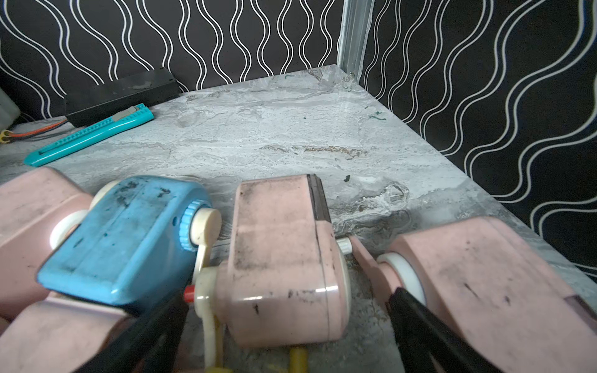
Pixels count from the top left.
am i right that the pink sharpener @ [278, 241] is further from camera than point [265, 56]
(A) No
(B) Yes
(A)
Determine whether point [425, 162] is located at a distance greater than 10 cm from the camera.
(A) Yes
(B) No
(A)
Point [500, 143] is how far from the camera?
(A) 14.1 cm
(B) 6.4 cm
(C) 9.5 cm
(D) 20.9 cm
(D)
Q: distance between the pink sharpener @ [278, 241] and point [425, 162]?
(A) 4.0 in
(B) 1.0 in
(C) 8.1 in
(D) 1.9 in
(C)
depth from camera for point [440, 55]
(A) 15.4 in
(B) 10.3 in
(B)
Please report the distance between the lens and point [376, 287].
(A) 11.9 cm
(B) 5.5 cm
(A)
